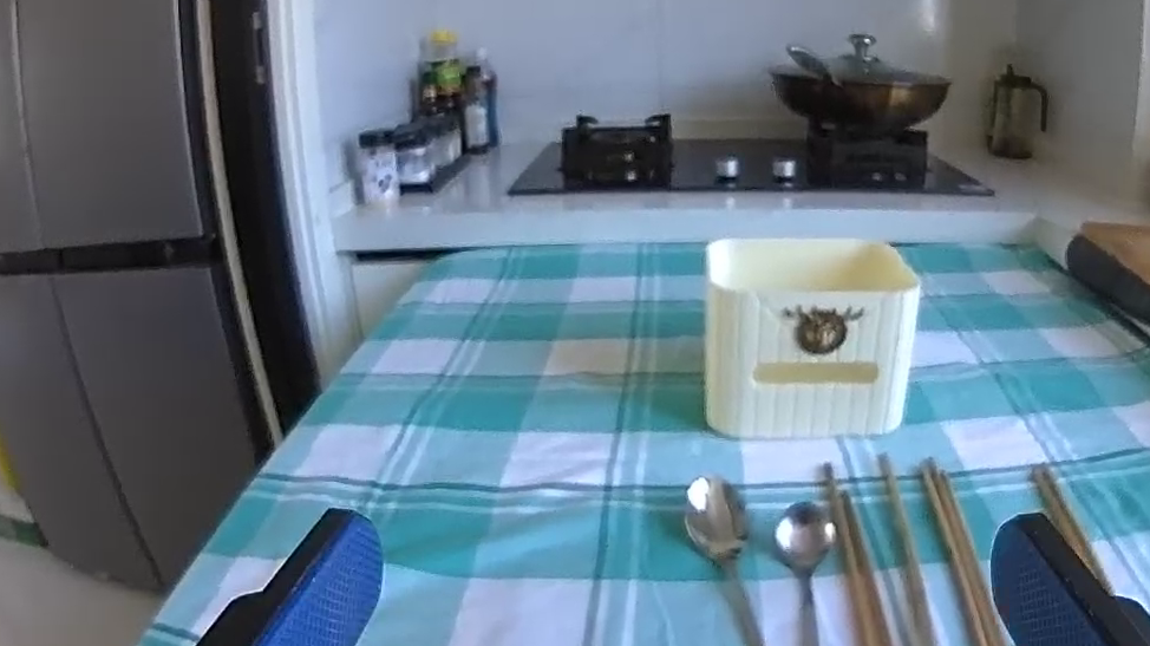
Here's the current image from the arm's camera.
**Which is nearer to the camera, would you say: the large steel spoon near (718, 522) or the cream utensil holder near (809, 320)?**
large steel spoon

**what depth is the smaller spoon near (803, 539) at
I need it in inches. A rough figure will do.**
17

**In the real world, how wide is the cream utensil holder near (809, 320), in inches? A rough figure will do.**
6

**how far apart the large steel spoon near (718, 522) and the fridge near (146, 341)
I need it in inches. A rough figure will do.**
41

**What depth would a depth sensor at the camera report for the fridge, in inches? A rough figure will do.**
38

